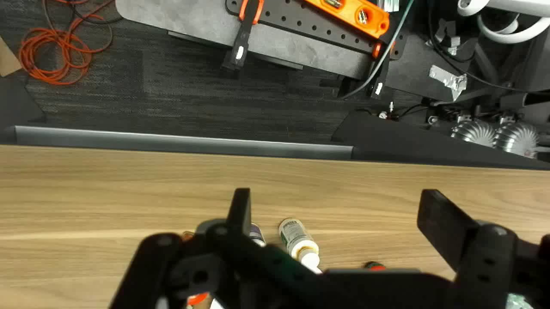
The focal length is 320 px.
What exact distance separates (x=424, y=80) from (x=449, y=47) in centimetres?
7.6

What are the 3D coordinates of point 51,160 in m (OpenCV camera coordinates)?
(-0.296, 0.006, 0.415)

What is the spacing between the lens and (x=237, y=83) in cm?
146.0

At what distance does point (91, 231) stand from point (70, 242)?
0.031 meters

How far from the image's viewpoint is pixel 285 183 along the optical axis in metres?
0.498

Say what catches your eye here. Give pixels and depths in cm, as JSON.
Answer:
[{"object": "wood-grain counter", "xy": [335, 186], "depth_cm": 52.0}]

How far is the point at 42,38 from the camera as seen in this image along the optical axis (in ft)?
4.118

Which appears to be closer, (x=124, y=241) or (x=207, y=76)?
(x=124, y=241)

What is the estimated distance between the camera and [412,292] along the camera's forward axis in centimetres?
8.8

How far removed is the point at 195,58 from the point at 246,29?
0.945m

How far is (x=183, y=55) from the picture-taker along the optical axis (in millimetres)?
1380

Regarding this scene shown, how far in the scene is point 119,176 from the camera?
1.438ft

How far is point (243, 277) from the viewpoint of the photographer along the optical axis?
93mm

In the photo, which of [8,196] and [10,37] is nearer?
[8,196]

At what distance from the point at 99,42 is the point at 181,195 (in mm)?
1157

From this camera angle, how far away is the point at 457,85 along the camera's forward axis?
66.7 cm

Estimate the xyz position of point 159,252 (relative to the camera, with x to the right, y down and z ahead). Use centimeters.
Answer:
(-3.8, 3.1, 10.1)
